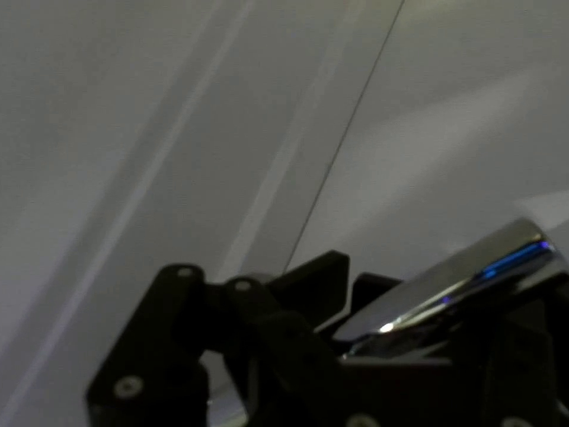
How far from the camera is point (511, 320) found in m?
0.111

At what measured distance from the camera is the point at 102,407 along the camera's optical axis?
7.8cm

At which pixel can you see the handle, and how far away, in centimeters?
(462, 290), 12.0 centimeters

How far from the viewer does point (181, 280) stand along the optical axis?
12.3cm

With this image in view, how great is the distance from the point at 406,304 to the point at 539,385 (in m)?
0.047

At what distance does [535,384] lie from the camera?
0.272 feet

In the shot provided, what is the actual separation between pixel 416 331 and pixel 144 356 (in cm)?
7.4

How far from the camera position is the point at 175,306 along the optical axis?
0.111 meters

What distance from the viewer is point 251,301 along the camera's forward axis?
0.392 feet

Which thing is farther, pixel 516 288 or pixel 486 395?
pixel 516 288

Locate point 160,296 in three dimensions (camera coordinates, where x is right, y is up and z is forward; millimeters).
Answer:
(-34, -23, 116)

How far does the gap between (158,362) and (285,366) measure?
0.089 ft

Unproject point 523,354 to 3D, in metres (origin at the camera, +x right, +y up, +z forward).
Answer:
(0.049, -0.029, 0.094)

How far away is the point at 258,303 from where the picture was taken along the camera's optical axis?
117 millimetres

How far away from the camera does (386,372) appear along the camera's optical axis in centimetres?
9.5

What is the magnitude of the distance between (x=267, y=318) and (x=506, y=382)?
0.050 meters
